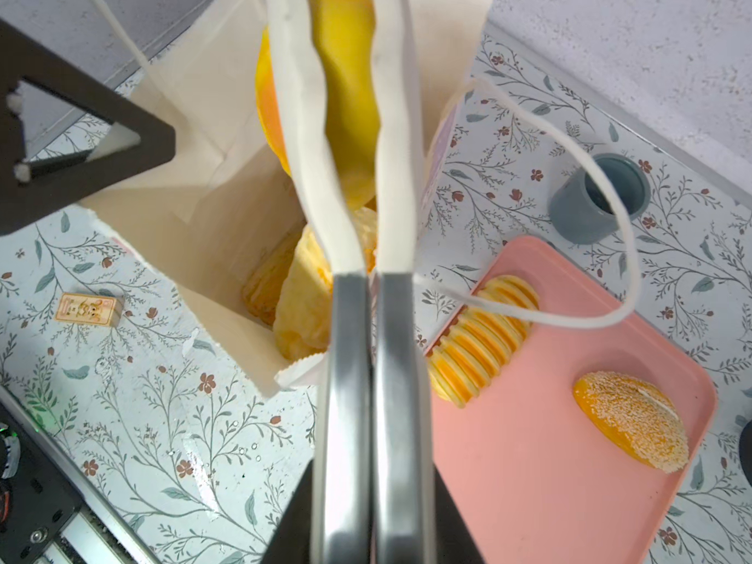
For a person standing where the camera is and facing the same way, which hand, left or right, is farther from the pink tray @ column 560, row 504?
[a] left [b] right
a
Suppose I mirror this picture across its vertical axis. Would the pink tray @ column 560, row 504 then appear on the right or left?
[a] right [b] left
b
